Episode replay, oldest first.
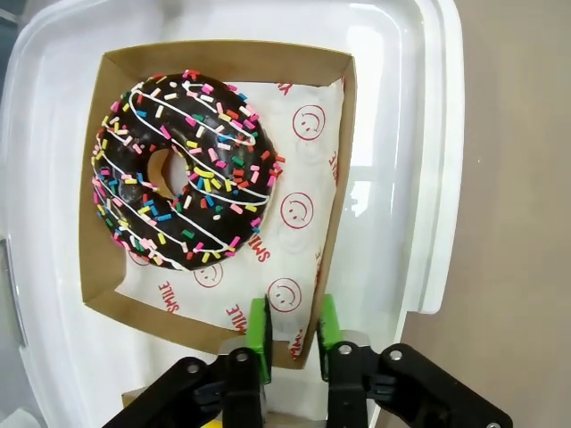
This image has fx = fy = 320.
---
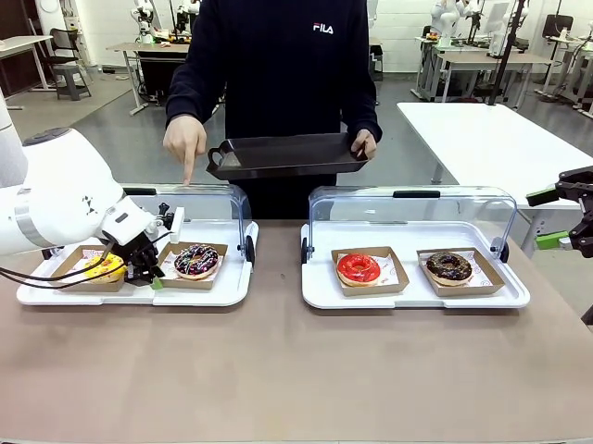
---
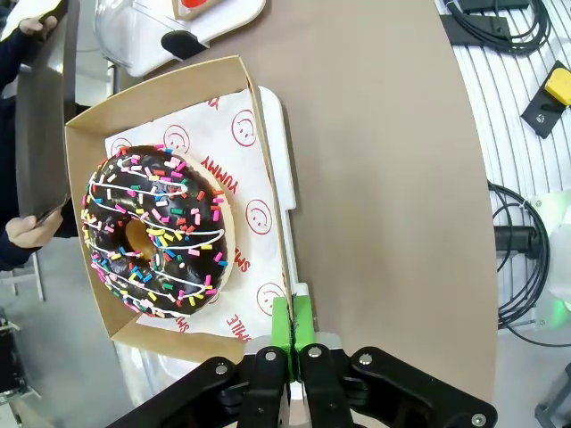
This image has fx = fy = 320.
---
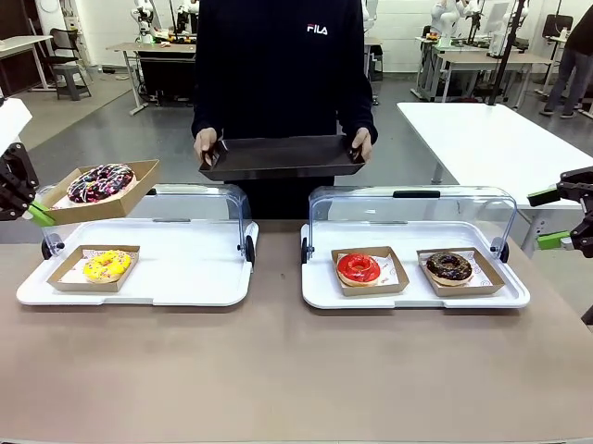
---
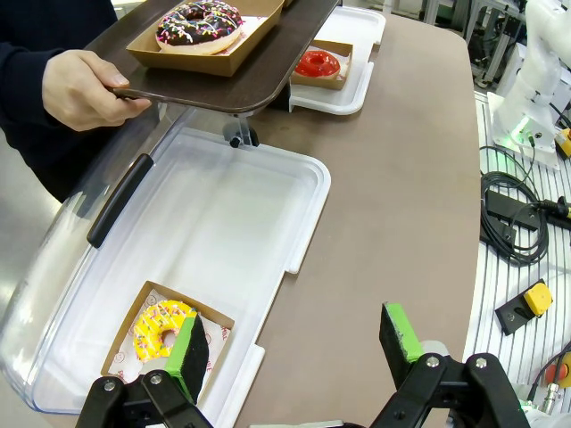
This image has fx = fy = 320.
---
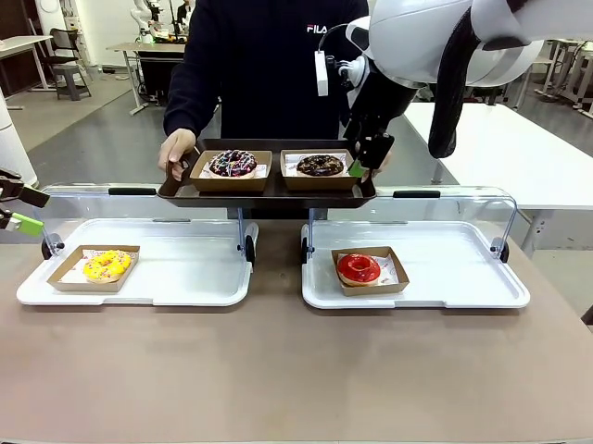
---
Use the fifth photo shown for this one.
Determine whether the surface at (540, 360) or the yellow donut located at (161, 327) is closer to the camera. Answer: The yellow donut located at (161, 327) is closer.
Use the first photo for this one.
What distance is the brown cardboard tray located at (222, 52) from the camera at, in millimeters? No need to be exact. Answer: Somewhere near 133mm.
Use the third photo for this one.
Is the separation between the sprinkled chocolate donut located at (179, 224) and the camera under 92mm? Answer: no
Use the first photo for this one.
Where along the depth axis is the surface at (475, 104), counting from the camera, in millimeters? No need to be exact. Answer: 144mm or so.
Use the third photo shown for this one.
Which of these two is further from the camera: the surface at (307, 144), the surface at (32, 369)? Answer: The surface at (32, 369) is the farther one.
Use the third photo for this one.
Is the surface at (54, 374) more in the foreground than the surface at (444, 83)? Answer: no
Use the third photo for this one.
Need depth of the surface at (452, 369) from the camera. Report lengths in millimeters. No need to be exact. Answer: Looks like 364mm.
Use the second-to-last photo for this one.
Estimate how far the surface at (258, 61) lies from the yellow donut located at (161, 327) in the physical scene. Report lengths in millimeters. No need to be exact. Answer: About 314mm apart.
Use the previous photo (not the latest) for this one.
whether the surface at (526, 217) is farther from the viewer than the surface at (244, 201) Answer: yes
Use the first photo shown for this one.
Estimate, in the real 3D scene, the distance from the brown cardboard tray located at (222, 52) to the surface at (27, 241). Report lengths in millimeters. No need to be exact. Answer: ~217mm
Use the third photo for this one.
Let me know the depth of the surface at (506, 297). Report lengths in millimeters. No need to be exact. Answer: Somewhere near 434mm.
